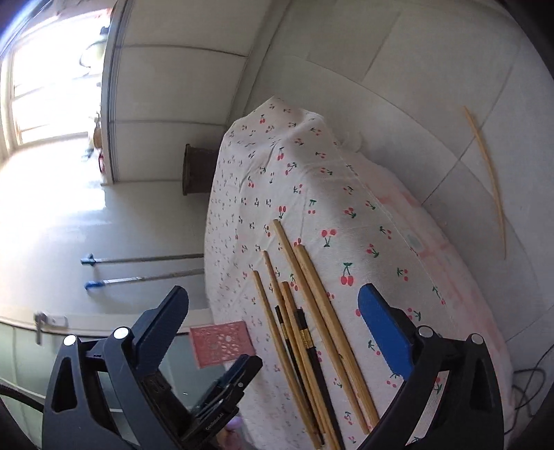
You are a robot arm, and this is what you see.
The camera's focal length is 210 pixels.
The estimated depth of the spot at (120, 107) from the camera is 28.4 inches.
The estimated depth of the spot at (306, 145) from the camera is 9.1 inches.
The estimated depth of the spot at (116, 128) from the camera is 31.2 inches.
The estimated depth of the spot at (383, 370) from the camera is 4.4 inches.
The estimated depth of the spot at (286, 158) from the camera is 8.9 inches.
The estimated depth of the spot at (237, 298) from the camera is 15.3 inches.
